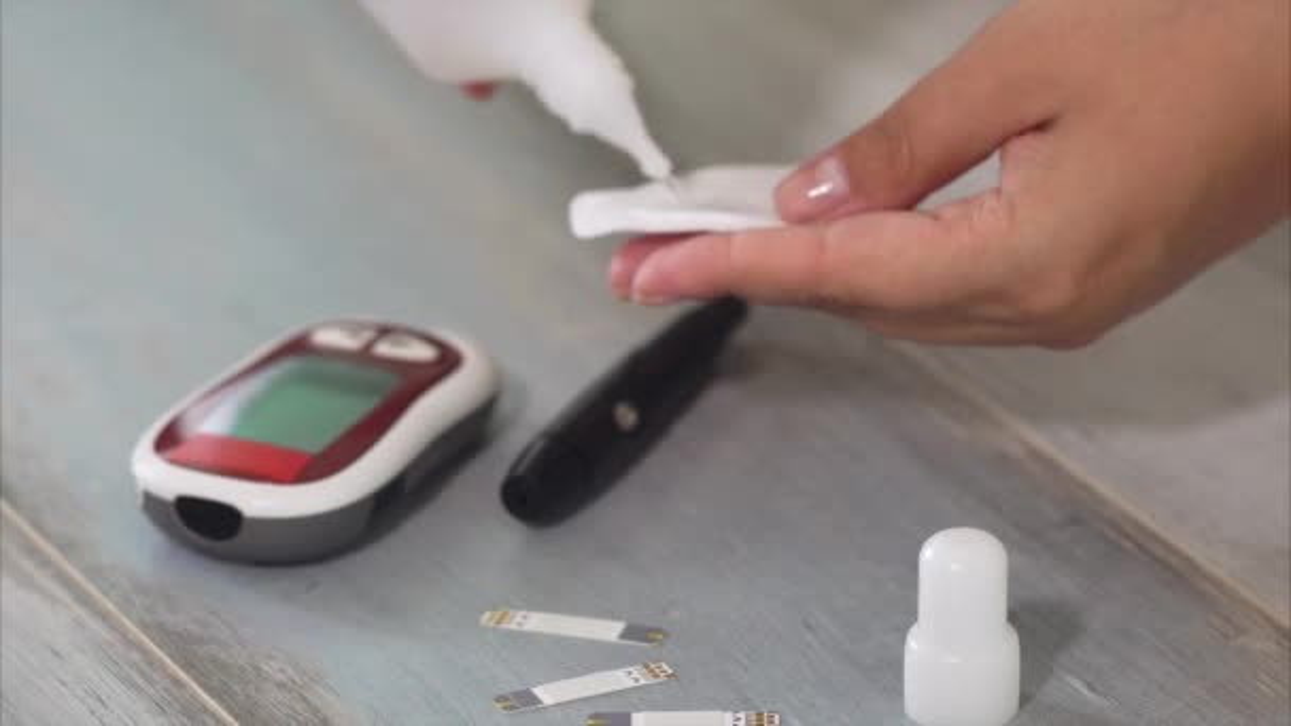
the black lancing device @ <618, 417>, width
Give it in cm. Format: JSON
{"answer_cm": 1.8}
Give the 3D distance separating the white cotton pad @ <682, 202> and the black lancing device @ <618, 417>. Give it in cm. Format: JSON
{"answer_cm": 5.0}
